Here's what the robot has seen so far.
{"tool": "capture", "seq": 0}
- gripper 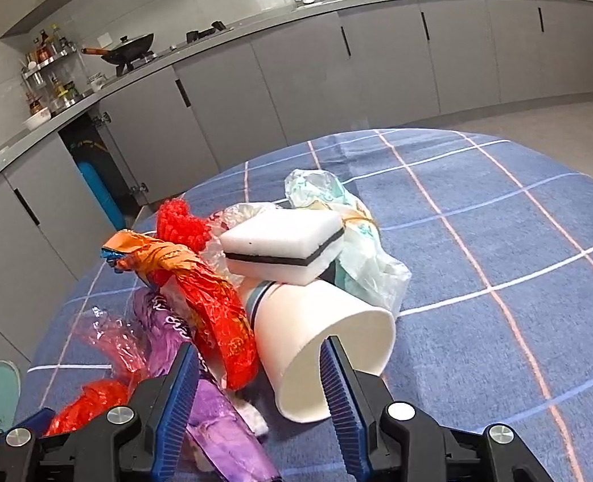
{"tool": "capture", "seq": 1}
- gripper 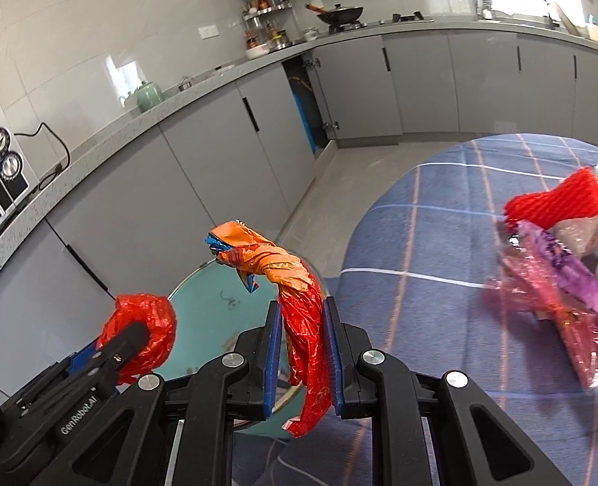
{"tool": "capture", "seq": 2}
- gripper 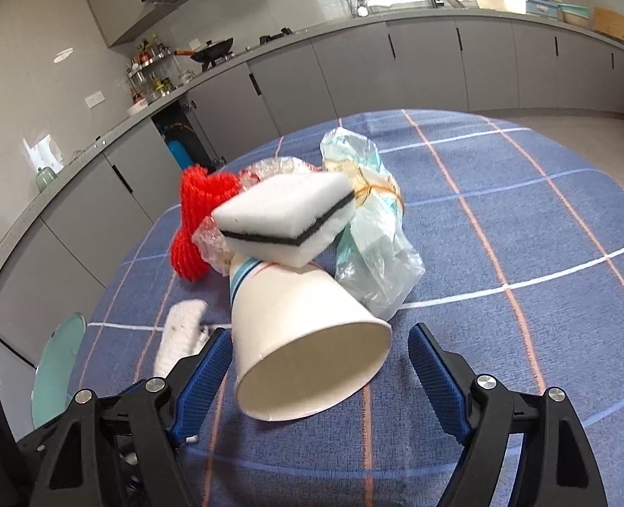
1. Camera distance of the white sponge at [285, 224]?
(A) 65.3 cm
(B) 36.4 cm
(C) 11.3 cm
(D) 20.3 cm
(C)
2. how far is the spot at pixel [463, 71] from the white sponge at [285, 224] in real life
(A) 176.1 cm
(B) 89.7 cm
(A)
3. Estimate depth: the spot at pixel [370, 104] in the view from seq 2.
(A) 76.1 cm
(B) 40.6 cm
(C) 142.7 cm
(C)
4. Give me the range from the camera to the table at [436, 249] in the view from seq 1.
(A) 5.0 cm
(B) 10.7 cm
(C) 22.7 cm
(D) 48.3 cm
(C)
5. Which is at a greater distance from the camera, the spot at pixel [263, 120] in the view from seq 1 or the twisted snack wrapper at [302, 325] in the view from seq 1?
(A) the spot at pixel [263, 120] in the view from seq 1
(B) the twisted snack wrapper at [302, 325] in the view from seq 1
(A)
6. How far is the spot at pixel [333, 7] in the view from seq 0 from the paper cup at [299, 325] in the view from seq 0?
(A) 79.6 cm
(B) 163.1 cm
(B)
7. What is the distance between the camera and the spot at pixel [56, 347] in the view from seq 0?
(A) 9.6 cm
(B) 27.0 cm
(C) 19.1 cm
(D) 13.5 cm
(B)
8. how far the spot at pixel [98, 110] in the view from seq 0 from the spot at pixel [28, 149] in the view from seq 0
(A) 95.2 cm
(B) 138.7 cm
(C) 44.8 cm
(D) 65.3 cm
(D)
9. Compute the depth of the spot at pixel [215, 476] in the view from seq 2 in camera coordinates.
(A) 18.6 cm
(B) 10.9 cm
(B)
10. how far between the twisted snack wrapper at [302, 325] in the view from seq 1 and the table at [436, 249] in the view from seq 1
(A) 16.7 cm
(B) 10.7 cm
(A)
